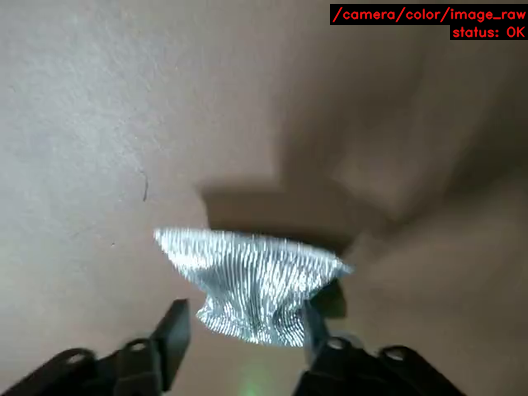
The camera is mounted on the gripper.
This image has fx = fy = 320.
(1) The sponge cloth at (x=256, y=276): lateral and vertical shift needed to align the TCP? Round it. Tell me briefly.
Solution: It needs 0 cm to the right and 2 cm up.
